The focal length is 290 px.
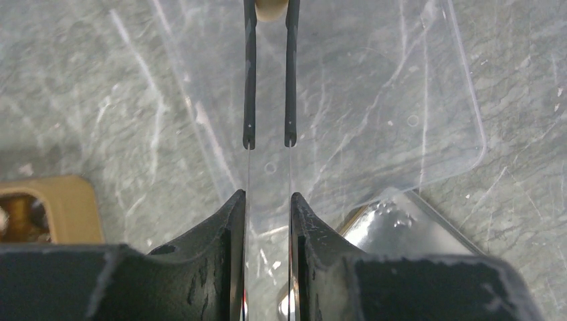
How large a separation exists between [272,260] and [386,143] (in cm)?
16.1

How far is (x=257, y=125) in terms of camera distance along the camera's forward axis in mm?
273

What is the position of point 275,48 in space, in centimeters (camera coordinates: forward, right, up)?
(26.5, -0.6, 10.5)

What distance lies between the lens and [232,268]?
9.7 cm

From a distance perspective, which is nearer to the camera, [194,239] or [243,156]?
[194,239]

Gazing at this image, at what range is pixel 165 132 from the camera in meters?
0.273

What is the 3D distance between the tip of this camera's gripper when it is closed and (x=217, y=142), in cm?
14.2

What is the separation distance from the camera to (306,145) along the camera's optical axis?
276mm

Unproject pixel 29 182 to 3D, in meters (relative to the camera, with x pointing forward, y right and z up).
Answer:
(0.232, -0.206, -0.017)

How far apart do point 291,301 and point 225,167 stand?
0.153m

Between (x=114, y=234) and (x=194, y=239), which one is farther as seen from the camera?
(x=114, y=234)

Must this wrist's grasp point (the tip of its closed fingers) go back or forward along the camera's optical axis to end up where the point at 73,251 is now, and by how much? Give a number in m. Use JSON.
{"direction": "back", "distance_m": 0.115}

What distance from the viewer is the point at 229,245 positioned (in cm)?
9.3

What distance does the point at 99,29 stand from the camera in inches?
10.26

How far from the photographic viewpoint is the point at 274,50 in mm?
265

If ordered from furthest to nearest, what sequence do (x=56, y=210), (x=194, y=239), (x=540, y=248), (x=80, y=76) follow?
(x=540, y=248) → (x=80, y=76) → (x=56, y=210) → (x=194, y=239)

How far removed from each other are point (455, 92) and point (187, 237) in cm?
28.1

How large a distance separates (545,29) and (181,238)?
35.9 cm

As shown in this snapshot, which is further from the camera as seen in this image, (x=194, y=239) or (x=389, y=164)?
(x=389, y=164)

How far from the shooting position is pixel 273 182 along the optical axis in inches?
11.03

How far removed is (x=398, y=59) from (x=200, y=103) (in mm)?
189

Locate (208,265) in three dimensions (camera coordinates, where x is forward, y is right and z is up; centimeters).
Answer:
(6.9, -1.8, -2.5)

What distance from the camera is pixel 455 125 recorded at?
0.275 metres

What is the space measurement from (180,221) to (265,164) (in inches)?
3.97

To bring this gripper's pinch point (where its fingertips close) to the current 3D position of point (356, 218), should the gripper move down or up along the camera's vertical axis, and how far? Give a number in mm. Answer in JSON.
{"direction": "down", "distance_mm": 38}

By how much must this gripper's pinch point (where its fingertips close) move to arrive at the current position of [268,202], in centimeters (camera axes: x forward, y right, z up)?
(13.3, -0.8, -2.2)

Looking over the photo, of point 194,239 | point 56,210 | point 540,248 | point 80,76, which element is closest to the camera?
point 194,239
